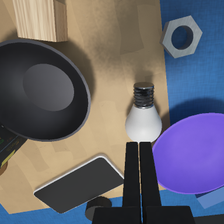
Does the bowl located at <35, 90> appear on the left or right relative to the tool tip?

Left

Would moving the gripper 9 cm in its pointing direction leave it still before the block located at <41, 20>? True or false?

False

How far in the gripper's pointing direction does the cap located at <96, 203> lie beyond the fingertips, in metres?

0.096 m

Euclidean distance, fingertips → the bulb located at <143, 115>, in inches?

2.8 in

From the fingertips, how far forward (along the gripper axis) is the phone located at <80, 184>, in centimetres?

10.2 cm

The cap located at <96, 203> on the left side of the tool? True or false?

True

